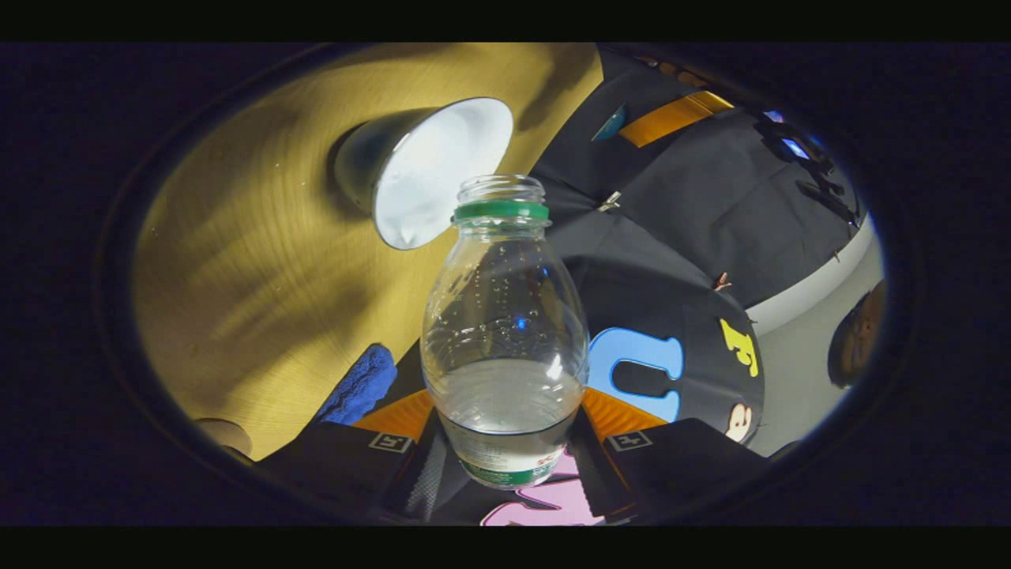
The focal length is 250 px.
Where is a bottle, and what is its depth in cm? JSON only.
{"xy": [503, 322], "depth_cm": 8.0}
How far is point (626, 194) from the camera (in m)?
0.537
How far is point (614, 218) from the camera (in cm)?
53.5
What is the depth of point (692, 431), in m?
0.062
